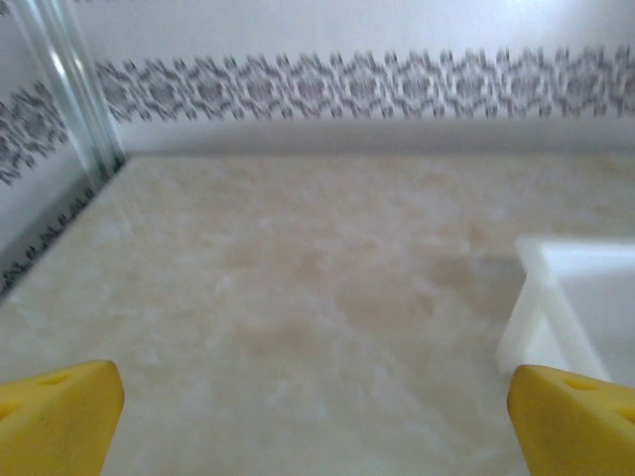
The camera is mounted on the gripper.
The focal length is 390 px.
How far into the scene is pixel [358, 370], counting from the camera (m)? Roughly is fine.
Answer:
Around 0.24 m
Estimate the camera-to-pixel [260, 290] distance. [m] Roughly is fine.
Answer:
Around 0.30 m
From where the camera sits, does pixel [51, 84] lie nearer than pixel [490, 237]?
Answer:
No
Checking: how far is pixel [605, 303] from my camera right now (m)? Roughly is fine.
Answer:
Around 0.23 m
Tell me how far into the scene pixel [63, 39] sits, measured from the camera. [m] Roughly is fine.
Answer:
Around 0.42 m
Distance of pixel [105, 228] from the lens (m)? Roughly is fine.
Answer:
Around 0.37 m
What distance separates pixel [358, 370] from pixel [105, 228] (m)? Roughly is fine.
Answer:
Around 0.28 m
